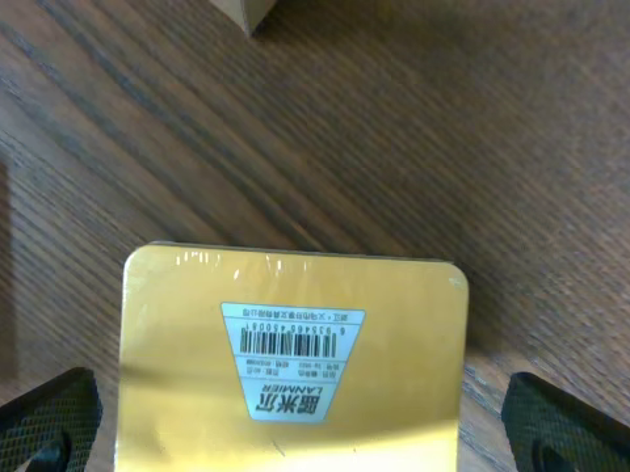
The difference in camera distance, the spot at (601, 373) minus the spot at (255, 350), is 0.9 in.
The distance from the camera to the barcode label at (295, 349) is 3.7 in.
The vector from the spot at (255, 350) to the barcode label at (295, 349) has a length of 0.4 in.
Looking through the camera, the spot at (108, 370) is about 4.2 in away.
The distance between the lens and the spot at (505, 387) is 4.5 in.
